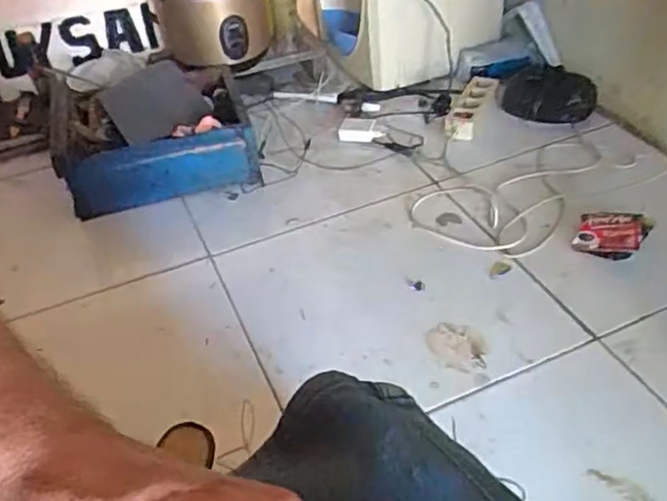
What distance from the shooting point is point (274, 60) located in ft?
4.40

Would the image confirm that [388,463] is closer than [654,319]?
Yes

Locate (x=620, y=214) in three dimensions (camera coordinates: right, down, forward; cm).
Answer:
(41.6, -5.2, 96.2)

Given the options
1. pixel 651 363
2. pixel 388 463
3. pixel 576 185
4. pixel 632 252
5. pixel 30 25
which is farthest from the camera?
pixel 30 25

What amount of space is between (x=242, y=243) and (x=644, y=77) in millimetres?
751

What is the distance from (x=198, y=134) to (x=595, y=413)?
71.1 cm

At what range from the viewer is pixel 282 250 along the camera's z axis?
3.337 feet

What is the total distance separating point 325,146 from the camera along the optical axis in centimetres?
120.9

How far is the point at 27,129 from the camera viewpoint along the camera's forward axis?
1.25 metres

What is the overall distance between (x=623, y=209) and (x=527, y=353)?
0.993ft

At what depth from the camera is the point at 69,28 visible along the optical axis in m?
1.34

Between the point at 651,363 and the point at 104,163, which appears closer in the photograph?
the point at 651,363

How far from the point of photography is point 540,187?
107.2cm

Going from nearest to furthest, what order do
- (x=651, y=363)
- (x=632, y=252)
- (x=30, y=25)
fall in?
(x=651, y=363) < (x=632, y=252) < (x=30, y=25)

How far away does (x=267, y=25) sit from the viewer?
1277 millimetres

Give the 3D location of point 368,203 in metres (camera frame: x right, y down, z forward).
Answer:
(0.057, -0.077, 1.077)

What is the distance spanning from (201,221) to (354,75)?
49.4 cm

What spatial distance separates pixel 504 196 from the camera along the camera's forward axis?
1064 millimetres

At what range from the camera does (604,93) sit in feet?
4.01

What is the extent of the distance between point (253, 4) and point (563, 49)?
583mm

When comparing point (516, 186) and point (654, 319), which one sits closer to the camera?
point (654, 319)

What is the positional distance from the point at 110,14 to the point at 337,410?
1280 millimetres

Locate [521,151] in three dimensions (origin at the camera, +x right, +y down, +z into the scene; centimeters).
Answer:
(32.5, -17.2, 115.1)
